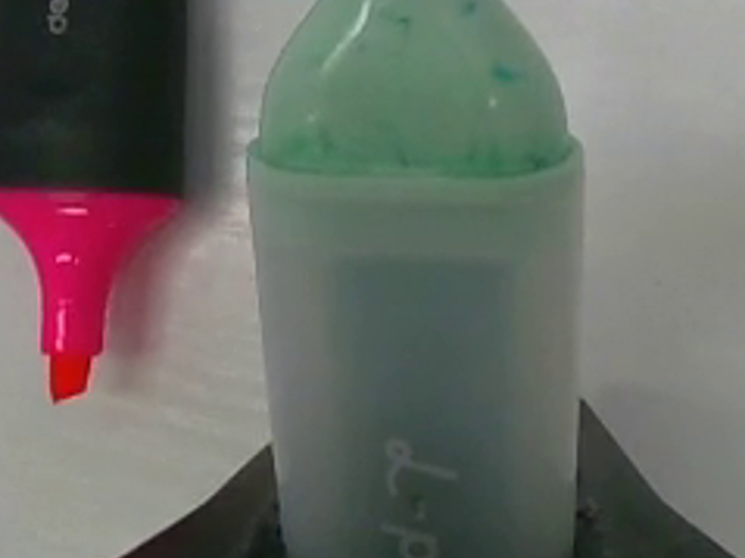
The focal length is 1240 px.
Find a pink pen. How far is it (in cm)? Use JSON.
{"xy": [82, 169], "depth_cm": 15.5}
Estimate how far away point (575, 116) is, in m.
0.158
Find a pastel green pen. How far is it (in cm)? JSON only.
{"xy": [413, 154], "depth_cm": 8.3}
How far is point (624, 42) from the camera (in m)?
0.156
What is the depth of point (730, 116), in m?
0.154
